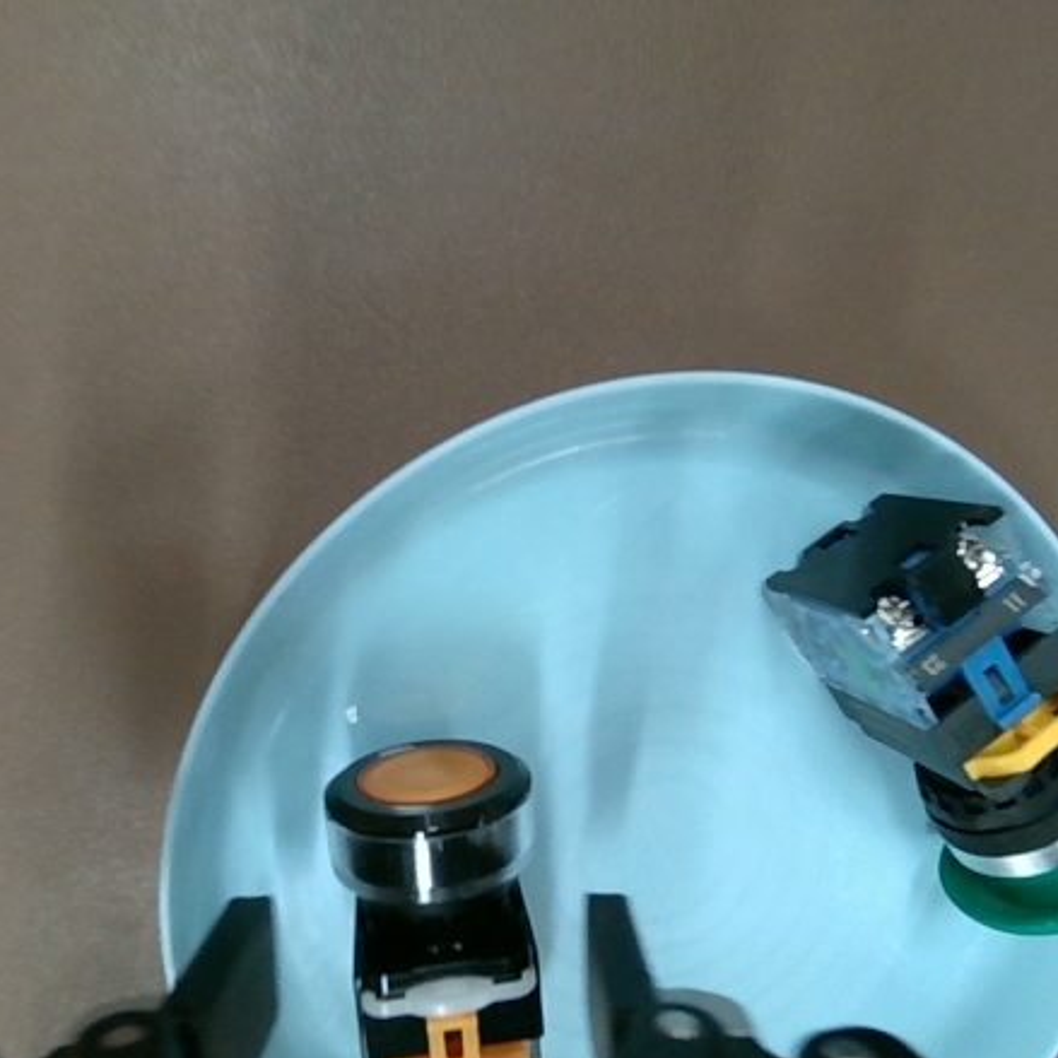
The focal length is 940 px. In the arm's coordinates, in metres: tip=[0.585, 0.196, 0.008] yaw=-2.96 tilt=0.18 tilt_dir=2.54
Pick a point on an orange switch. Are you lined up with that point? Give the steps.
Orange switch: at (435, 832)
Spot straight below the gripper: (430, 941)
Gap right in the picture ≈ 0.000 m
Gap up in the picture ≈ 0.029 m
Picture right, in the arm's axes = (cos(yaw), sin(yaw)) = (cos(-2.96), sin(-2.96)) = (-0.984, -0.181)
Picture up, in the arm's axes = (-sin(yaw), cos(yaw)) = (0.181, -0.984)
Move = gap right × picture right + gap up × picture up = 0.000 × (-0.984, -0.181) + 0.029 × (0.181, -0.984) = (0.005, -0.029) m
Target = tip + move = (0.585, 0.196) + (0.005, -0.029) = (0.590, 0.167) m
Length of the move = √(0.005² + (-0.029)²) = 0.029 m
Lined up (within 0.02 m)? 0.029 ≥ 0.02, so no
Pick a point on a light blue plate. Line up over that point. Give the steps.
Light blue plate: at (676, 796)
Spot straight below the gripper: (430, 941)
Gap right in the picture ≈ 0.049 m
Gap up in the picture ≈ 0.016 m
Picture right, in the arm's axes = (cos(yaw), sin(yaw)) = (cos(-2.96), sin(-2.96)) = (-0.984, -0.181)
Picture up, in the arm's axes = (-sin(yaw), cos(yaw)) = (0.181, -0.984)
Move = gap right × picture right + gap up × picture up = 0.049 × (-0.984, -0.181) + 0.016 × (0.181, -0.984) = (-0.045, -0.025) m
Target = tip + move = (0.585, 0.196) + (-0.045, -0.025) = (0.540, 0.171) m
Length of the move = √((-0.045)² + (-0.025)²) = 0.051 m
Lined up already (within 0.02 m)? 0.051 ≥ 0.02, so no
